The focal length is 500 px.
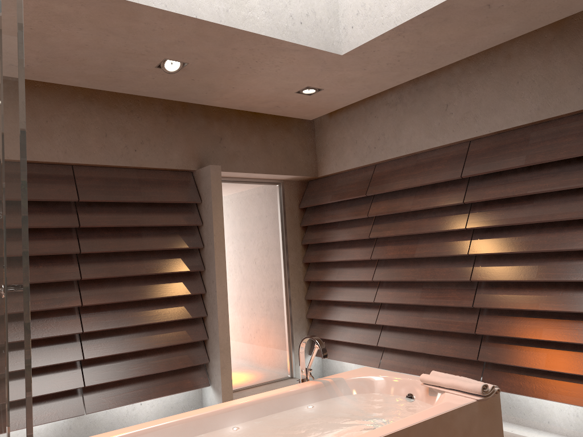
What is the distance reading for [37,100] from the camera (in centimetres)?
363

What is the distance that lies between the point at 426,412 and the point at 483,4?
2.12m

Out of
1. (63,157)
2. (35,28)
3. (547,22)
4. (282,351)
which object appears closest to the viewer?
(35,28)

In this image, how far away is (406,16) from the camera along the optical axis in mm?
2867

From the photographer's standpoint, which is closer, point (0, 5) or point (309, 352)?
point (0, 5)

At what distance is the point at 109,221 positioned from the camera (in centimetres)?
379

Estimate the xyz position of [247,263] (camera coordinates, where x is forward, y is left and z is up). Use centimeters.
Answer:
(488, 43, -43)

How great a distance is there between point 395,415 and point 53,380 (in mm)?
2390

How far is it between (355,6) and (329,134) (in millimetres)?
1880

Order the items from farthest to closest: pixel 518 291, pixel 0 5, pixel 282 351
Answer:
pixel 282 351 → pixel 518 291 → pixel 0 5

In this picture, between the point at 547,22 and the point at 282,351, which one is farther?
the point at 282,351

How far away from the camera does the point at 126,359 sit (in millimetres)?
3816

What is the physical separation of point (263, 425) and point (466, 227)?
6.94 ft

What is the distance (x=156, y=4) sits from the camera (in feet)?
8.36

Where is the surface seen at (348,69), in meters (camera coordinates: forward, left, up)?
(3.56, -0.40, 1.05)

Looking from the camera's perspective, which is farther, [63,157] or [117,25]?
[63,157]

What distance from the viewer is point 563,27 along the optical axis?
10.5ft

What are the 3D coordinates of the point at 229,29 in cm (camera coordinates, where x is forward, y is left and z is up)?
(284, 35, 106)

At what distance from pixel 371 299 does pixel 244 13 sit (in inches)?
104

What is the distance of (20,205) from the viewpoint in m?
1.28

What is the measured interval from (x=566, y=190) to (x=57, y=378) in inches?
143

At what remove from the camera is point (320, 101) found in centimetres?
427

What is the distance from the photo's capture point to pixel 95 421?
3.75 metres
